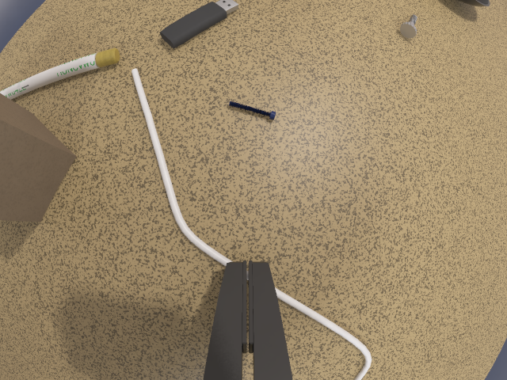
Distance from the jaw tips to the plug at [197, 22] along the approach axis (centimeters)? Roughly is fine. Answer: It's 10 centimeters.
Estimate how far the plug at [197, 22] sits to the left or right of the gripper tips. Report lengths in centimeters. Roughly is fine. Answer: My estimate is 3 centimeters left.
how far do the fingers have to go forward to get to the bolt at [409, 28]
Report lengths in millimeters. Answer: 120 millimeters or so.
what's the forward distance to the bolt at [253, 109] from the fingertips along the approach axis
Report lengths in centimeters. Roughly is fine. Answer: Still 6 centimeters.
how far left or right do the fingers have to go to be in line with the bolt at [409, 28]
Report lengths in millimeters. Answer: Just about 128 millimeters right.
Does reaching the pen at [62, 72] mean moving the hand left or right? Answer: I'd say left.
